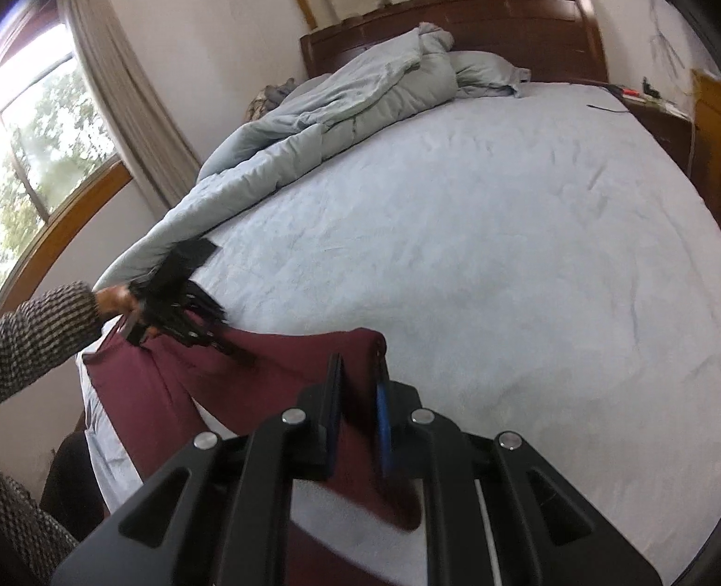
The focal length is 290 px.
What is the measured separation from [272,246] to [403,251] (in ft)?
1.081

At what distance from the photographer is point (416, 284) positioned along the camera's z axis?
0.378m

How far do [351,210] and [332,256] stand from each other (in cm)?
15.1

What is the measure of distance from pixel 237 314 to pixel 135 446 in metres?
0.315

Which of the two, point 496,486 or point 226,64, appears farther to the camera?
point 226,64

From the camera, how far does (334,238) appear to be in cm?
54.5

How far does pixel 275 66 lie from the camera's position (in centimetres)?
153.4

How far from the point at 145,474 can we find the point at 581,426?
1.770 feet

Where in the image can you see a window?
(39, 141)

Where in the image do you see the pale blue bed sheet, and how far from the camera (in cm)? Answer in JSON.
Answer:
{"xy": [496, 267], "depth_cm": 34.2}

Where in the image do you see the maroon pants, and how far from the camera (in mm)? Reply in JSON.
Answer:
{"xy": [179, 383], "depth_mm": 389}

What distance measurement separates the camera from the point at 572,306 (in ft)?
0.836

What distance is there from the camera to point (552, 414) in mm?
194

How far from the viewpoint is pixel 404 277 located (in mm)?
396

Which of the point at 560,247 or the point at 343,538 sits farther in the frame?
the point at 560,247

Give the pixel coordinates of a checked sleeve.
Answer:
(39,334)

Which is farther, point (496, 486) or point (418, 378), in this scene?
point (418, 378)

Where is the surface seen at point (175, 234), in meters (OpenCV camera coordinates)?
(-0.606, -0.193, 0.783)

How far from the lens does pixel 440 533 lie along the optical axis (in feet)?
0.128

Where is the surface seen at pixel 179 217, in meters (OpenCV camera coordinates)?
(-0.585, -0.245, 0.774)

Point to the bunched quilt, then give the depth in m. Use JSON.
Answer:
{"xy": [319, 108], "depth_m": 0.880}

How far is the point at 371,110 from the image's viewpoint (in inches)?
33.67
